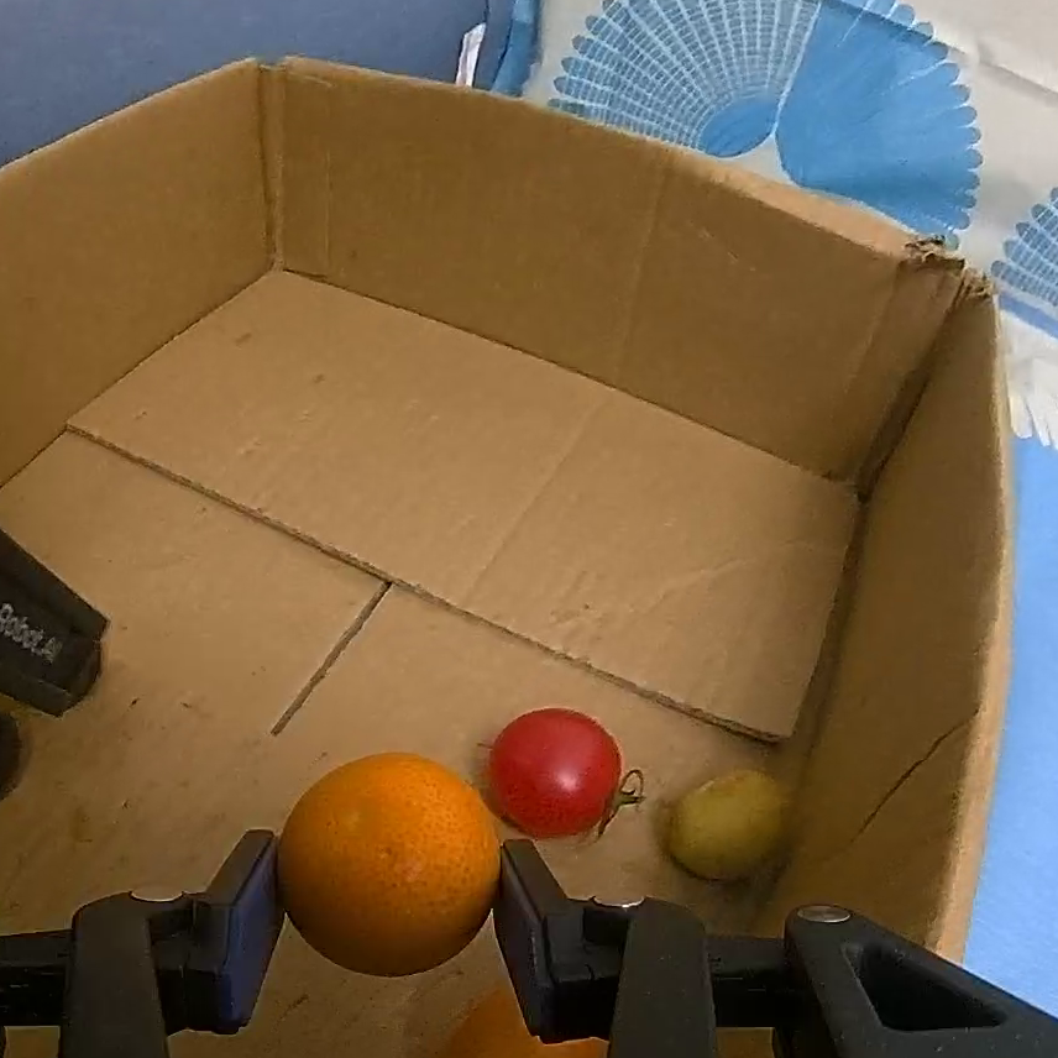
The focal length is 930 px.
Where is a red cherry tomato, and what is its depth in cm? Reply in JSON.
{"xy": [554, 761], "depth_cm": 21.1}
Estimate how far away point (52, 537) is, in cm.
27.9
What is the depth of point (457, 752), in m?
0.239
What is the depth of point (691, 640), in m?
0.261
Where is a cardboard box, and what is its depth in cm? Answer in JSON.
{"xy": [415, 415], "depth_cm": 31.9}
